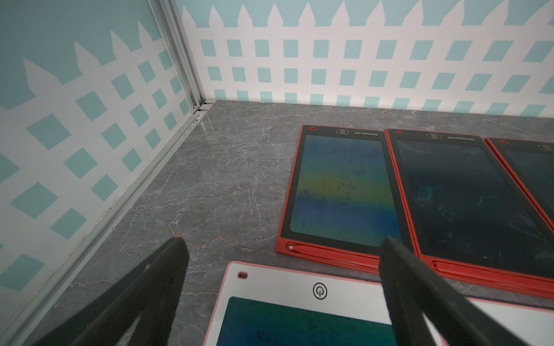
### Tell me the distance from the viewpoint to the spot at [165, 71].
Along the camera's viewing axis, the spot at [165, 71] is 40.1 cm out.

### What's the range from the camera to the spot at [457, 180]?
Seen from the camera, the spot at [457, 180] lies at a depth of 28.4 cm.

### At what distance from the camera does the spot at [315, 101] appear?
In camera coordinates, the spot at [315, 101] has a depth of 43.9 cm.

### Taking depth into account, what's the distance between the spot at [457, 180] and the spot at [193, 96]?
The 3D distance between the spot at [457, 180] and the spot at [193, 96] comes to 53.6 cm.

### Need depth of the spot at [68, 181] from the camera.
The distance from the camera to the spot at [68, 181] is 25.9 cm.

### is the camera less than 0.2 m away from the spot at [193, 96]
no

